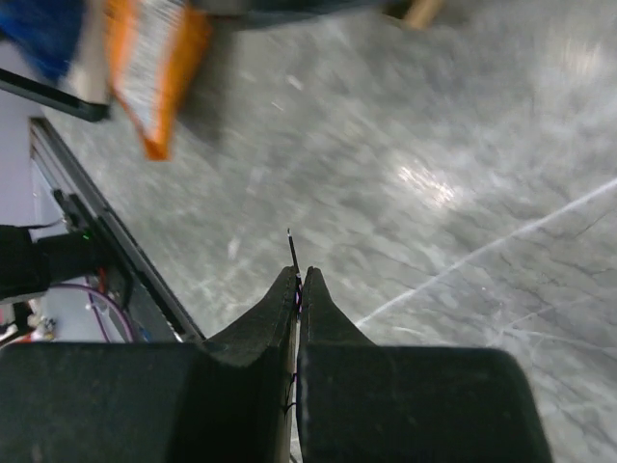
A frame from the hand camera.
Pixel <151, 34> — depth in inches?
10.4 in
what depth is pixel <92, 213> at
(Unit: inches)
20.7 in
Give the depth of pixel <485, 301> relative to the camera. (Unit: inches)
6.9 in
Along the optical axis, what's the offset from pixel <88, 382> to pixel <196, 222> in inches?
12.1 in
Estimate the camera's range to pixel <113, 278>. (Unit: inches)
19.0 in
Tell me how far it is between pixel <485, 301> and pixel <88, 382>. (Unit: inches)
6.9 in
